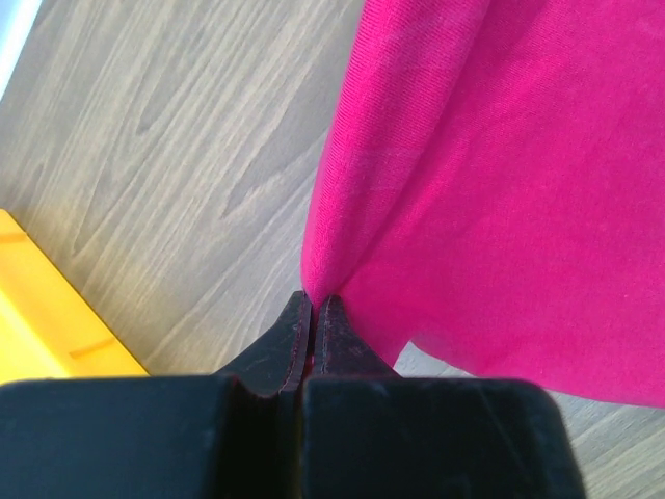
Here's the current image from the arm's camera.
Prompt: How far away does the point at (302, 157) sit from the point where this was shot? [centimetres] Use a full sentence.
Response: From the viewpoint of this photo, the point at (302, 157) is 24.5 centimeters away.

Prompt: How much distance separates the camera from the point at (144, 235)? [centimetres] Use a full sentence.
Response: Seen from the camera, the point at (144, 235) lies at a depth of 30.1 centimeters.

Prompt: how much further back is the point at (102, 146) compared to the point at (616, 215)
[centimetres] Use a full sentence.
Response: How much farther the point at (102, 146) is than the point at (616, 215) from the camera: 14.2 centimeters.

